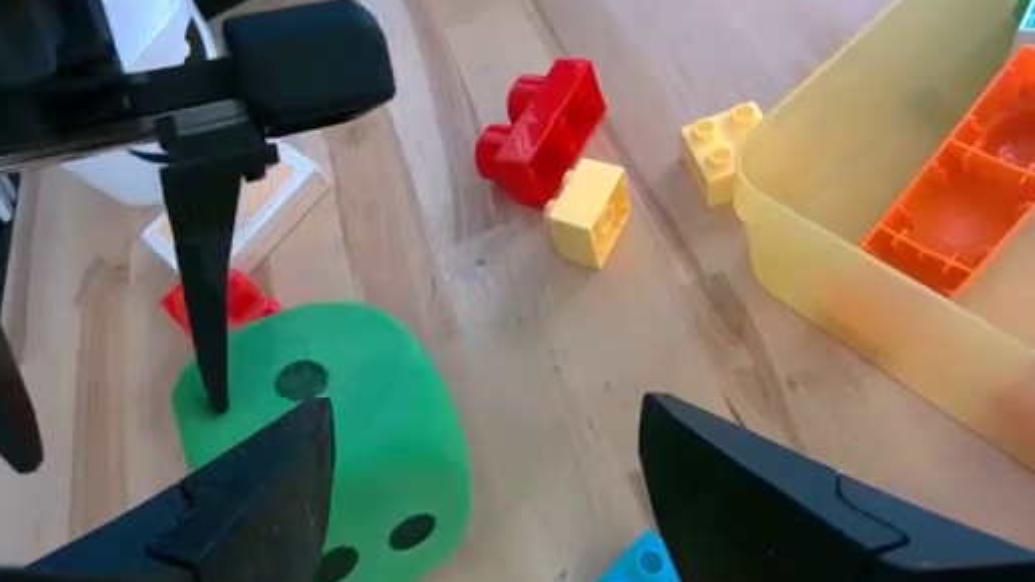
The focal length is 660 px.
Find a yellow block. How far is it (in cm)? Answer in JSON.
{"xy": [590, 211], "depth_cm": 26.1}
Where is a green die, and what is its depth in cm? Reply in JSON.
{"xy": [331, 348], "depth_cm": 21.1}
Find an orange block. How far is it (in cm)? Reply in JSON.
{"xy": [1013, 145], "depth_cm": 20.6}
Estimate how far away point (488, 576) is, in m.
0.242
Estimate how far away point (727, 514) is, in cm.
8.0
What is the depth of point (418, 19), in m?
0.403
